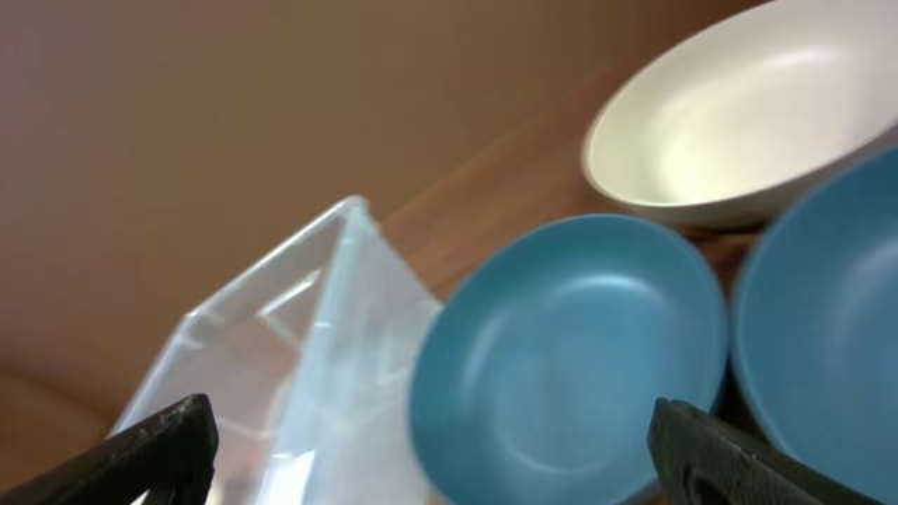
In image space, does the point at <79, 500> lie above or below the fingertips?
Below.
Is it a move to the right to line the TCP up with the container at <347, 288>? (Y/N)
N.
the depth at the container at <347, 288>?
31.7cm.
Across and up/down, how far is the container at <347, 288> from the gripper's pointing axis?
Left: 6.9cm / down: 8.4cm.
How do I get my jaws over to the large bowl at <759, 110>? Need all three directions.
Right: 23.3cm / up: 2.7cm / forward: 28.0cm.
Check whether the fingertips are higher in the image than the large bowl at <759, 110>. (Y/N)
N.
